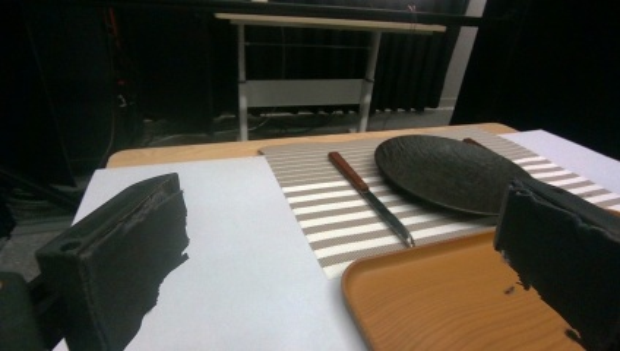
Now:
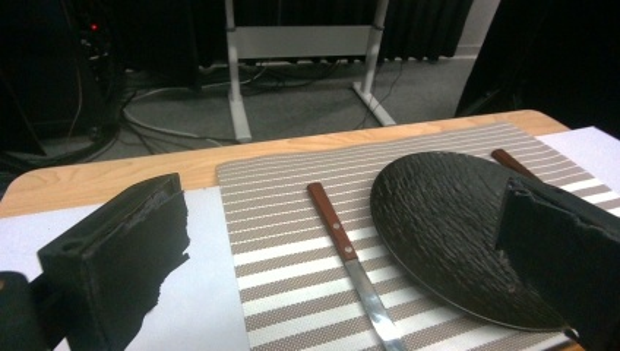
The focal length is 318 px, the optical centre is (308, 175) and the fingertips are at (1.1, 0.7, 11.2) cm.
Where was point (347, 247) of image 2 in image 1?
[361, 182]
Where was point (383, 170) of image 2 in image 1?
[382, 143]
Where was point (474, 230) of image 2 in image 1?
[450, 177]
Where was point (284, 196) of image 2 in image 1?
[311, 161]
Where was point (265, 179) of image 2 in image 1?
[295, 152]
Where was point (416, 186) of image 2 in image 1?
[406, 154]
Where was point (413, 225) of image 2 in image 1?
[407, 172]
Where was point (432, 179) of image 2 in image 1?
[417, 150]
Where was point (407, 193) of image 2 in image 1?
[400, 157]
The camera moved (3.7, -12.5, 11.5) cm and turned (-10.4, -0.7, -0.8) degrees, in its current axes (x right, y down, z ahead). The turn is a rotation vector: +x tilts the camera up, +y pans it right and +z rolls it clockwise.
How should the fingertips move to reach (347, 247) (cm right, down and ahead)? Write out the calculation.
In image 1: (361, 182)
Lens distortion: small
Without the rotation = (361, 182) rotated by (10.4, 0.7, 0.8) degrees = (366, 125)
Disparity in y = 125 - 247 = -122 px
Pixels from centre = 125 - 175 = -50 px
Depth = (focal length × move down - pixels from centre × move ahead) / disparity = (318 × (-12.5) - (-50) × 11.5) / (-122) = (-3975 - (-575)) / (-122) = -3400 / (-122) = 27.9 cm
Right of the camera = (x - centre x) × depth / focal length = (347 - 308) × 27.9 / 318 = 3.4 cm
Down from the camera = (y - centre y) × depth / focal length = (247 - 175) × 27.9 / 318 = 6.3 cm
From the fingertips = (right, down, depth) - fingertips = (3.4, 6.3, 27.9) - (1.1, 0.7, 11.2) = (2.3, 5.6, 16.7) cm
Would the fingertips close on that exact spot? no
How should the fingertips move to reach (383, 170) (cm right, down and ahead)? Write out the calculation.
In image 1: (382, 143)
Lens distortion: small
Without the rotation = (382, 143) rotated by (10.4, 0.7, 0.8) degrees = (390, 84)
Disparity in y = 84 - 170 = -86 px
Pixels from centre = 84 - 175 = -91 px
Depth = (focal length × move down - pixels from centre × move ahead) / disparity = (318 × (-12.5) - (-91) × 11.5) / (-86) = (-3975 - (-1046.5)) / (-86) = -2928.5 / (-86) = 34.1 cm
Right of the camera = (x - centre x) × depth / focal length = (383 - 308) × 34.1 / 318 = 8.0 cm
Down from the camera = (y - centre y) × depth / focal length = (170 - 175) × 34.1 / 318 = -0.5 cm
From the fingertips = (right, down, depth) - fingertips = (8.0, -0.5, 34.1) - (1.1, 0.7, 11.2) = (6.9, -1.2, 22.9) cm
Would the fingertips close on that exact spot? no
